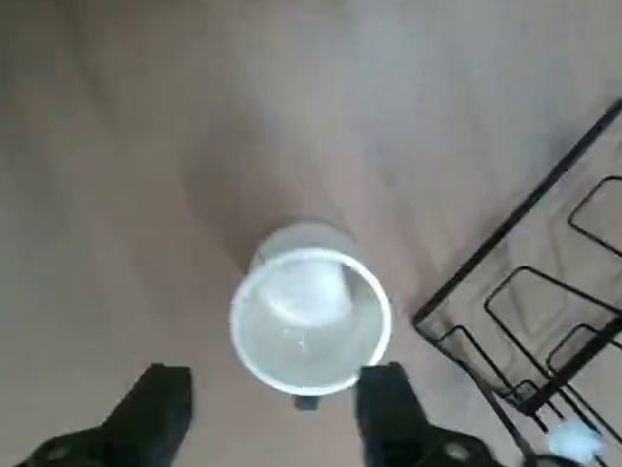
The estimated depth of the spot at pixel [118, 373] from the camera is 36.7 centimeters.
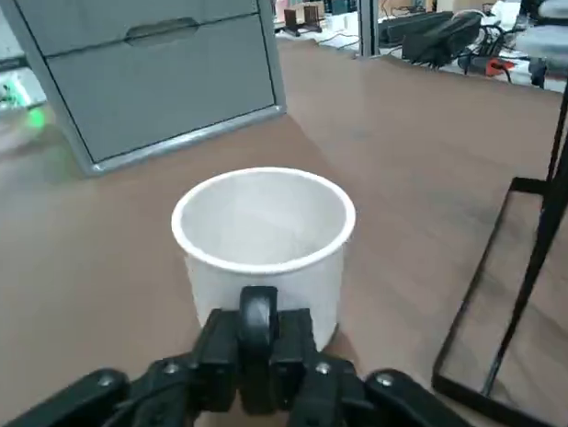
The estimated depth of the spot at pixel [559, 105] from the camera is 46.9 centimeters.
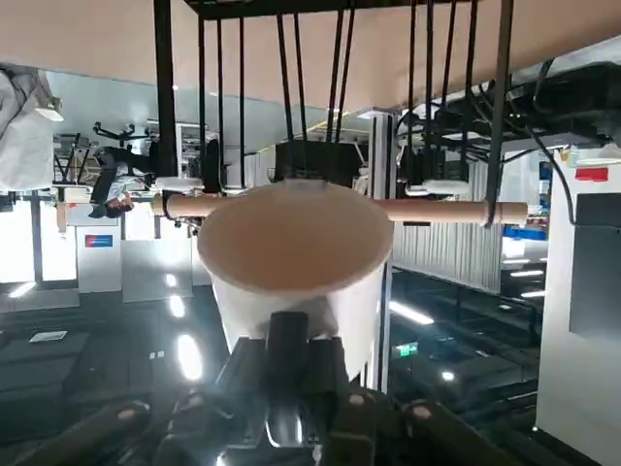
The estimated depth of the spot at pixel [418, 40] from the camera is 37.3 centimeters.
